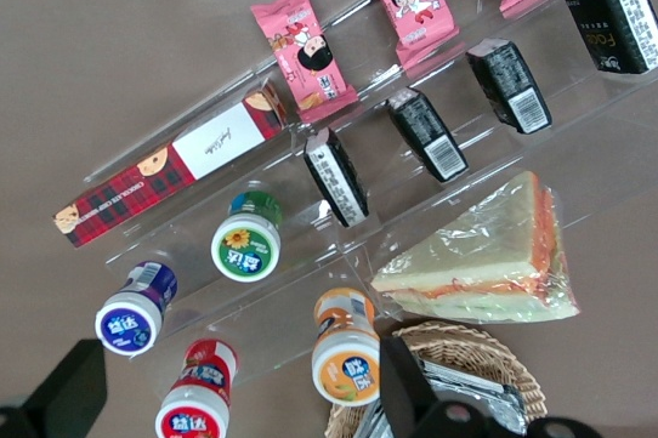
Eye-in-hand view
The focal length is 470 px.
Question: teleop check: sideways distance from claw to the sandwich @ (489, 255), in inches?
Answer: About 6 inches right.

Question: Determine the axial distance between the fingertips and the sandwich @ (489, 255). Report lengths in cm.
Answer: 14 centimeters or so.

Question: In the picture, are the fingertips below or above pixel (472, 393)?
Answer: In the picture, the fingertips are above pixel (472, 393).

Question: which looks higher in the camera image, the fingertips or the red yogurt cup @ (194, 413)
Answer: The fingertips are higher in the camera image.

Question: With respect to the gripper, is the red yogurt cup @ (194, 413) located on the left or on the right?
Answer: Left!

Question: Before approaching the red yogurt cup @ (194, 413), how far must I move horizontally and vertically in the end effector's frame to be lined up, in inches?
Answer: Move 2 inches left and 6 inches down.

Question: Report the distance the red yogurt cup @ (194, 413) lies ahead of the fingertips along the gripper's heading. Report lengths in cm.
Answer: About 18 centimeters, forward only.

